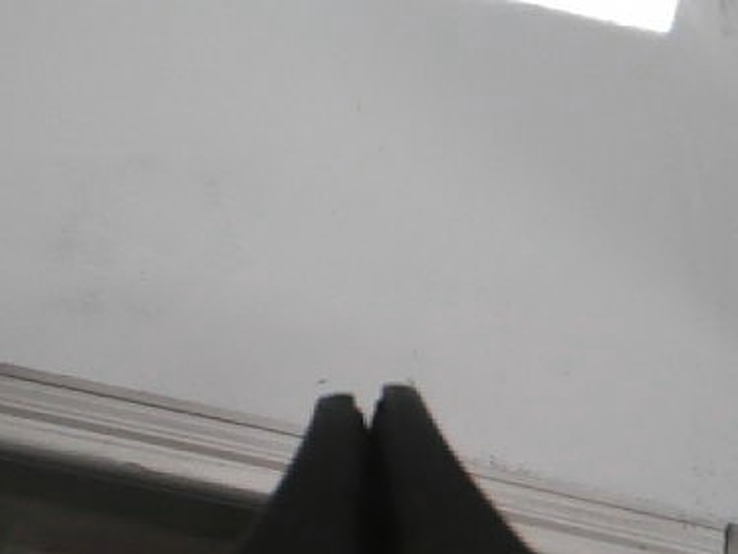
**Please report the distance between the lens and the point at (4, 352).**
24 cm.

**Along the viewing direction, how far away is the point at (627, 441)?**
25 cm.

**Find the depth of the point at (383, 177).**
26 cm.

**i need the depth for the point at (84, 529)**
27 cm.

**How far apart, point to point, are the point at (84, 529) and the point at (627, 441)?**
15 cm.

**What's the depth of the point at (209, 36) in this frame?**
26 cm.

